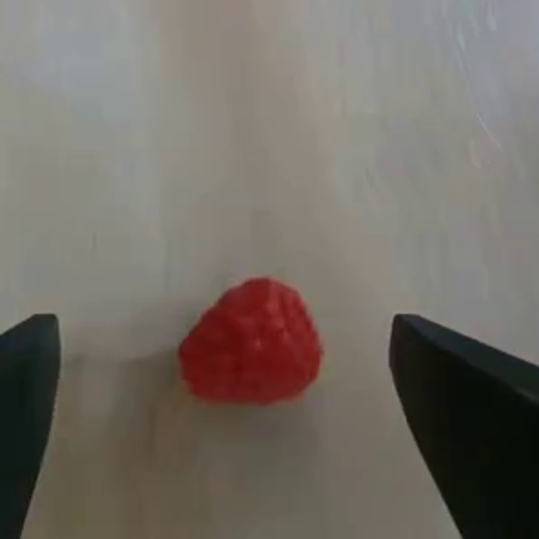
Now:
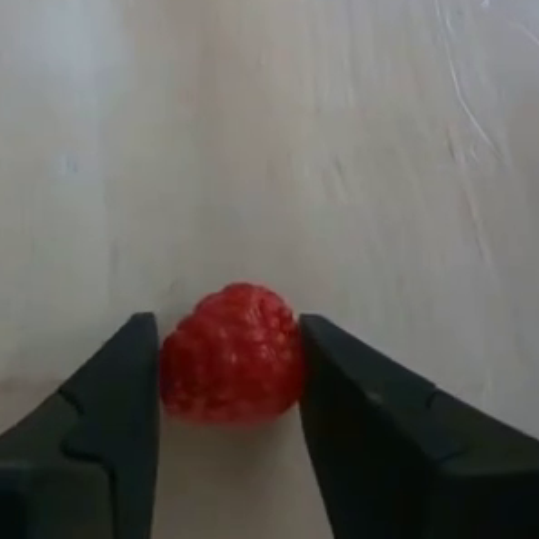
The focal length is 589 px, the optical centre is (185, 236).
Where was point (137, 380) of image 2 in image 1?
on the gripper
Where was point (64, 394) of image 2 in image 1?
on the gripper
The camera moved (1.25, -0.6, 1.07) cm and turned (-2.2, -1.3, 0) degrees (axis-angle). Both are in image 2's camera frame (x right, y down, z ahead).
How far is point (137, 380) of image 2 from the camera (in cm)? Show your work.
Same point in image 1: it moves with the camera, so can't triangulate
Depth ≈ 7.8 cm
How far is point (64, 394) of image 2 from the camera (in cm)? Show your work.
Same point in image 1: it moves with the camera, so can't triangulate
Depth ≈ 7.3 cm
